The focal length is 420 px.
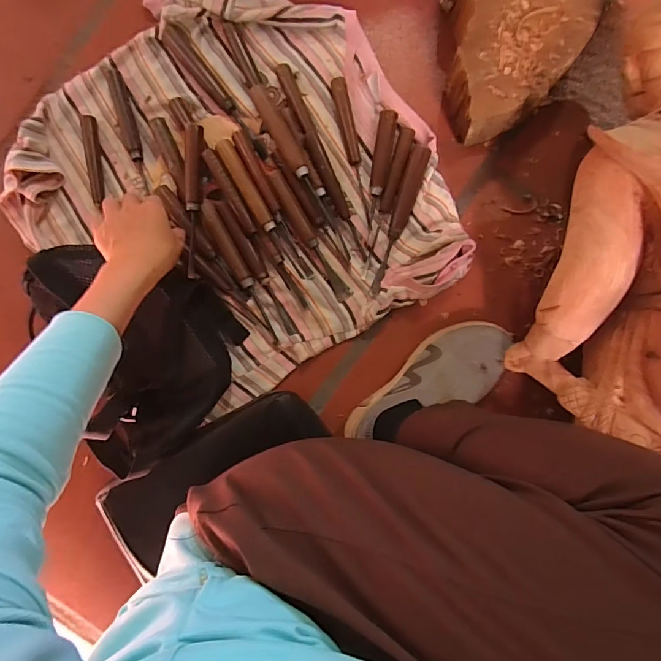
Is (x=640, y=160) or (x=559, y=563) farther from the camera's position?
(x=640, y=160)

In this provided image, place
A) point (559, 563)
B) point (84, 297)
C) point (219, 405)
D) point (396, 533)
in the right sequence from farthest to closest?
point (219, 405) → point (84, 297) → point (396, 533) → point (559, 563)

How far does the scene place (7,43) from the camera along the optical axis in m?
0.649

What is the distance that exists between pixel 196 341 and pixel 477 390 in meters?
0.330

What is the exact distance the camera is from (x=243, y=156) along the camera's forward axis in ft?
1.686

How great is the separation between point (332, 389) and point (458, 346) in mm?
167

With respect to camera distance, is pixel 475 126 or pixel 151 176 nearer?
pixel 475 126

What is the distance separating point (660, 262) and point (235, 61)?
538 millimetres

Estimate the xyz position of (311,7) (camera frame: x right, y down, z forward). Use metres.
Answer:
(-0.024, -0.407, 0.535)

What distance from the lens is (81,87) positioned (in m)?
0.552

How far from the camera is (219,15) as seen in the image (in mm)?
534

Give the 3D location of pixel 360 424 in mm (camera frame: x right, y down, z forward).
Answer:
(35, 112, 503)

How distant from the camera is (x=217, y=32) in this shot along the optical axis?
546 mm

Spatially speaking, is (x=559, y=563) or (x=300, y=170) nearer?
(x=559, y=563)

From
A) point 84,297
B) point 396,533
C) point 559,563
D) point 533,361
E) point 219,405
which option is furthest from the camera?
point 219,405

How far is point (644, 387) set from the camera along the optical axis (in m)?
0.401

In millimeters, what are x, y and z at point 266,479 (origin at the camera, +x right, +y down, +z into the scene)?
(-49, 114, 325)

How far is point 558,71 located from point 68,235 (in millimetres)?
629

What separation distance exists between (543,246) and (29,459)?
0.580 metres

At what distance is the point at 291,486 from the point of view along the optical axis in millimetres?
304

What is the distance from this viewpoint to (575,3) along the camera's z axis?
1.578ft

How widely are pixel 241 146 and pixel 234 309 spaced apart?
0.199 m

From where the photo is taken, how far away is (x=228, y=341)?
540 millimetres
